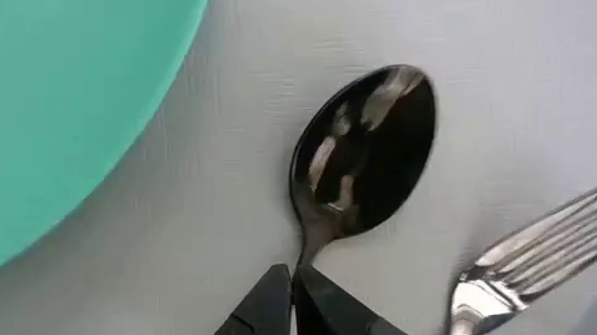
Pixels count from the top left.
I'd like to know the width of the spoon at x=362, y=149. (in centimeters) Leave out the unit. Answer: 3.8
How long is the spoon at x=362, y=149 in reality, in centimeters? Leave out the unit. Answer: 5.6
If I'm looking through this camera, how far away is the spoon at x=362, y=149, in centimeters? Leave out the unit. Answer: 12.0
